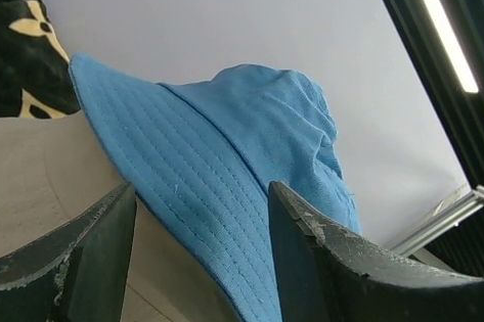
**Given the blue hat at (201, 148), is the cream hat at (13, 179) left or right of it in the image?**
Left.

**In the wrist camera image, does the cream hat at (13, 179) need to be moved right or left to be at the blue brim?**
Right.

**Moving the gripper 0.07 metres ahead, are its fingertips carried past the blue hat at (201, 148)? Answer yes or no.**
Yes.

